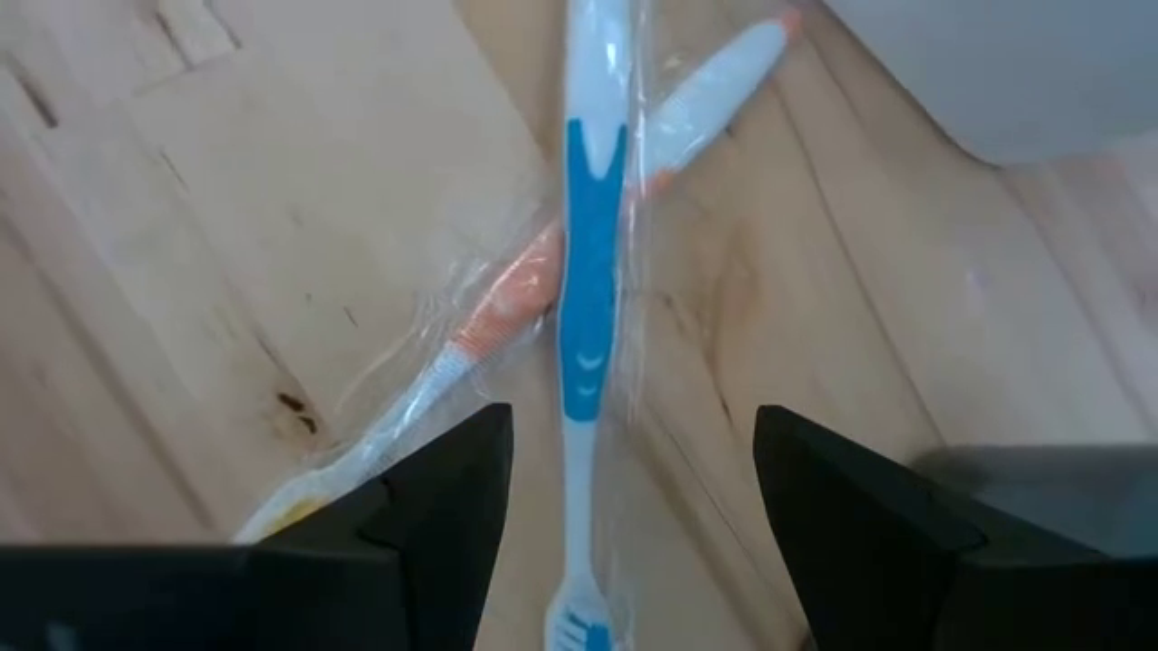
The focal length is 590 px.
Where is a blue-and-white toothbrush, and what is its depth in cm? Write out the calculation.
Position in the image: (597, 73)
Endpoints: (559, 324), (615, 326)
Apparent span = √((615 - 559)² + (326 - 324)²) = 56 px
Real span ≈ 1.1 cm
Distance from the camera = focal length · real span / apparent span = 590 · 1.1 / 56 = 11.6 cm
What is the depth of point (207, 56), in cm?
11.9
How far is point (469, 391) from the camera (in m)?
0.124
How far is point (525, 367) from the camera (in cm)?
12.8
